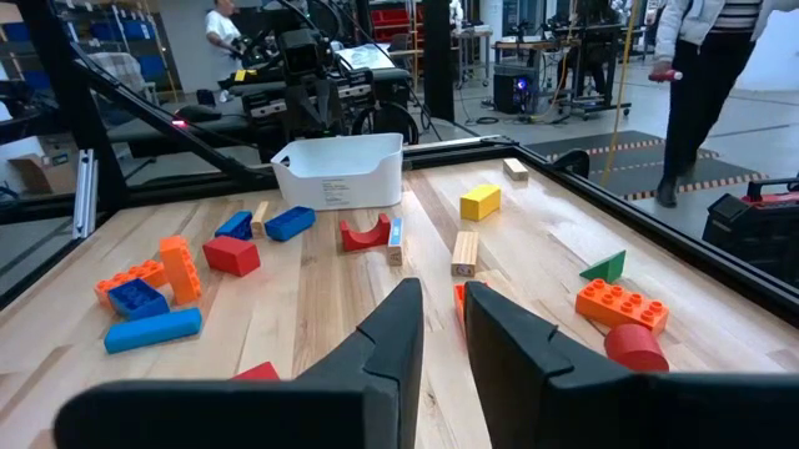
**Question:** Does the red block located at 231,253 fit in 0.09 m of space side to side?
**Answer:** yes

**Question:** What distance separates the red block located at 231,253 from the camera? Tell me briefly.
**Answer:** 0.450 m.

**Question:** What's the span of the red block located at 231,253 along its longest direction? Tell me briefly.
**Answer:** Estimated 0.066 m.

